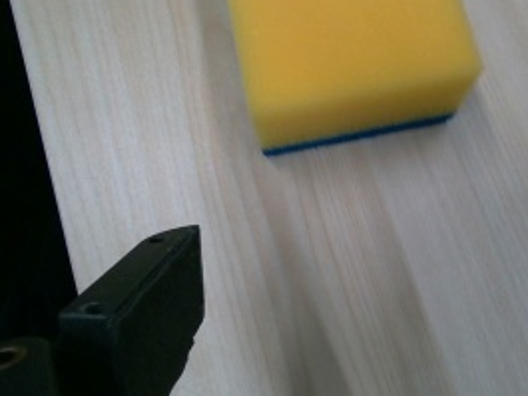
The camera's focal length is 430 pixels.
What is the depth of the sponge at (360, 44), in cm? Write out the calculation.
True size ≈ 7.0 cm
Edge pixels: (241, 68), (468, 24)
Size in pixels = √((468 - 241)² + (68 - 24)²) = 231 px
Depth = focal length · true size / size in pixels = 430 · 7.0 / 231 = 13.0 cm
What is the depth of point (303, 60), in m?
0.126
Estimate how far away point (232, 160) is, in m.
0.154
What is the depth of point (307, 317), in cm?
14.4
